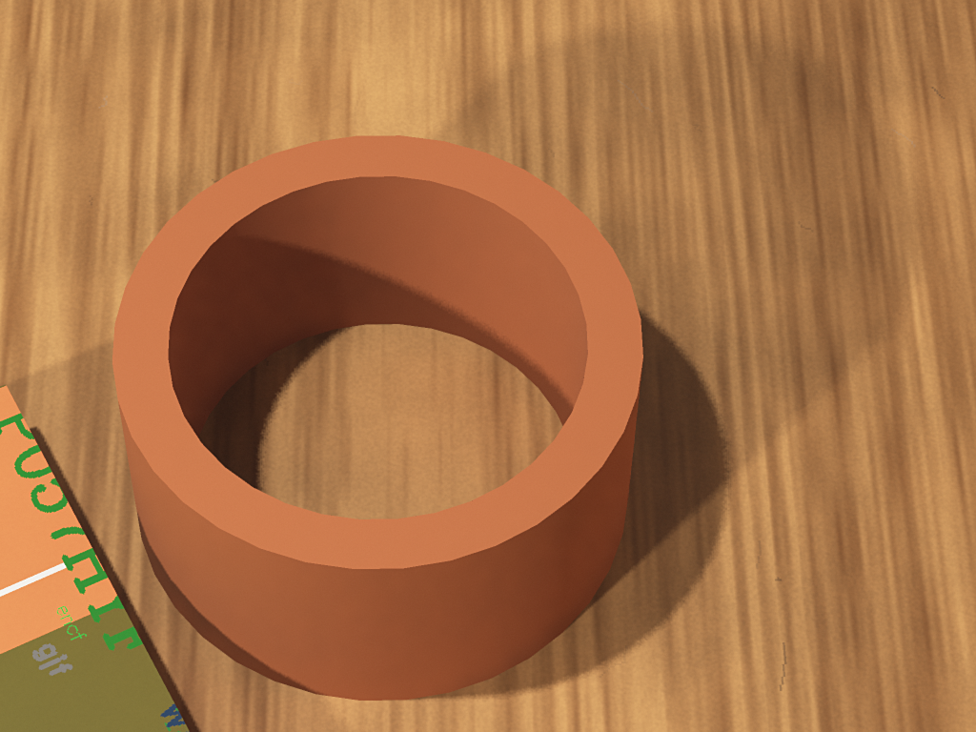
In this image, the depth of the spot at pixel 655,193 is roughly 23.0 inches.
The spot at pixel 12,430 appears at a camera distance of 20.7 inches.
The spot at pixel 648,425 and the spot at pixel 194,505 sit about 4.3 inches from each other.
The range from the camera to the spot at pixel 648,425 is 21.6 inches.
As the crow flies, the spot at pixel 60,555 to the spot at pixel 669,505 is 4.6 inches.
